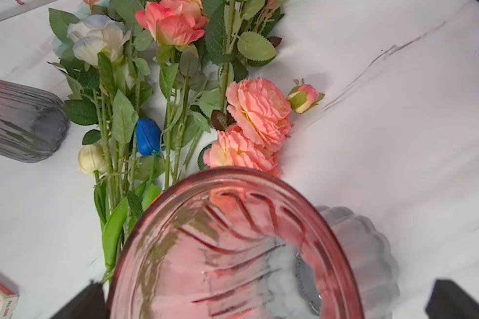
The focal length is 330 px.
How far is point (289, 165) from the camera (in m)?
0.345
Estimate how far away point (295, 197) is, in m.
0.123
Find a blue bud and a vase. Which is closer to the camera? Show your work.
Blue bud: pixel (148, 130), depth ≈ 39.8 cm
Vase: pixel (5, 116), depth ≈ 43.9 cm
Compare the depths: 39.8 < 43.9
Closer: blue bud
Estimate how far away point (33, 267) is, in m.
0.453
